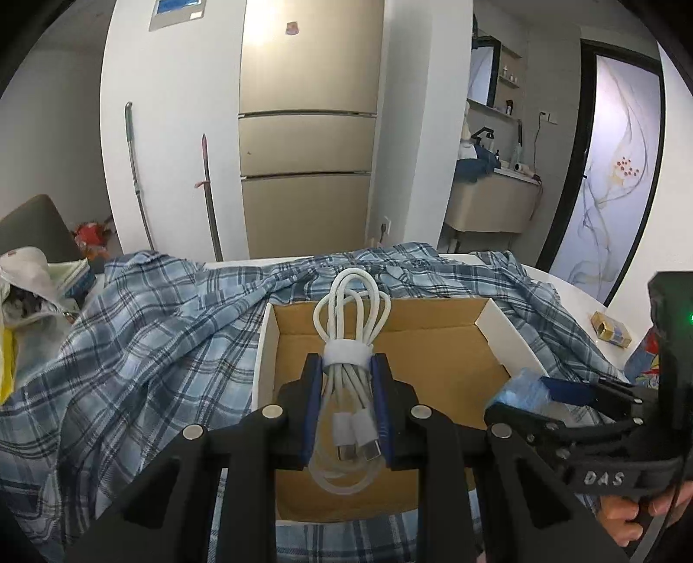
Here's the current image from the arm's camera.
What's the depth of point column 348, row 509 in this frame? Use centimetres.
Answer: approximately 13.0 cm
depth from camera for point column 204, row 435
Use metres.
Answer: approximately 0.062 m
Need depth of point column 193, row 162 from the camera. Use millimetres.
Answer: approximately 1156 mm
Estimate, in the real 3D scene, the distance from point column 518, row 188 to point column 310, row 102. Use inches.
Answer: approximately 51.9 in
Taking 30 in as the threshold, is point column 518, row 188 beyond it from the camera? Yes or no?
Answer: yes
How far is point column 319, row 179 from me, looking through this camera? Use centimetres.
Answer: approximately 97.8 cm
